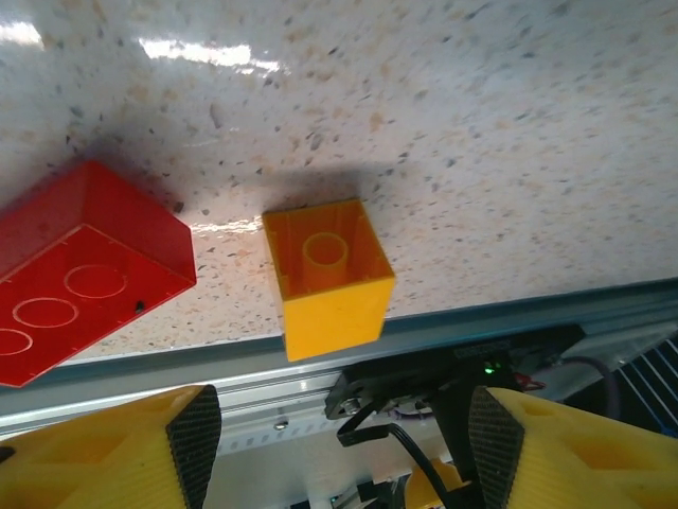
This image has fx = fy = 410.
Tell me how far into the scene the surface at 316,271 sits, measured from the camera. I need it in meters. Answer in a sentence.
Looking through the camera, the surface at 316,271 is about 0.111 metres away.
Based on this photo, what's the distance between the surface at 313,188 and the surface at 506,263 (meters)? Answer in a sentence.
The surface at 506,263 lies at a distance from the surface at 313,188 of about 0.119 metres.
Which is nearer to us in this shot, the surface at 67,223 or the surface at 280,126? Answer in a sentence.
Between the surface at 67,223 and the surface at 280,126, the one more in the foreground is the surface at 67,223.
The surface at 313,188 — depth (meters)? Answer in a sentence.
The distance between the lens and the surface at 313,188 is 0.121 metres.
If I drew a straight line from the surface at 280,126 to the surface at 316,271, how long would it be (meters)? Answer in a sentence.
The surface at 316,271 lies at a distance from the surface at 280,126 of about 0.038 metres.
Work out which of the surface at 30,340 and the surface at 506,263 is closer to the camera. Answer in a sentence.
Of the two, the surface at 30,340 and the surface at 506,263, the one nearest the camera is the surface at 30,340.
